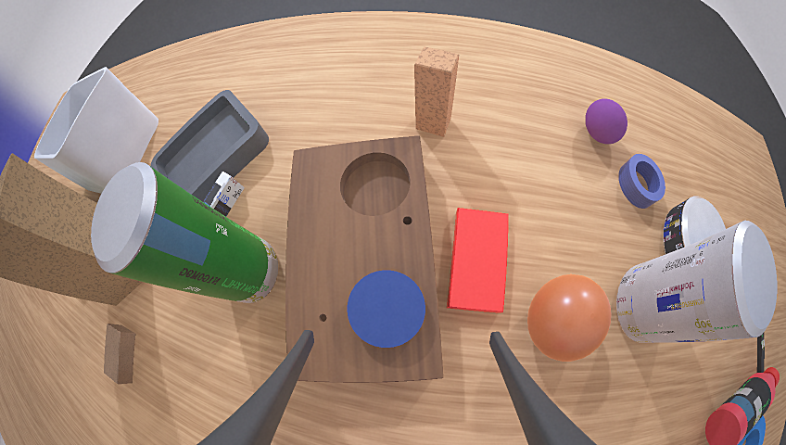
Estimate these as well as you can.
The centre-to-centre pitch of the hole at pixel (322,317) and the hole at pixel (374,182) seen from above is 93 mm.
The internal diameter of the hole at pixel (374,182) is 47 mm.
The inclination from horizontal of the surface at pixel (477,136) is 0 deg.
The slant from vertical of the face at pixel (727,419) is 0 deg.
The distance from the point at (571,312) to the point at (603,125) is 170 mm.
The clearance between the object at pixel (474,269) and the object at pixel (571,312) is 17 mm.
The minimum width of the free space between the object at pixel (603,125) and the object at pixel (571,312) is 134 mm.
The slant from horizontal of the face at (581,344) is 36 deg.
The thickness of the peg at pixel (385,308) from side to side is 44 mm.
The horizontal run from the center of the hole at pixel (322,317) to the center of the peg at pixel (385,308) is 40 mm.
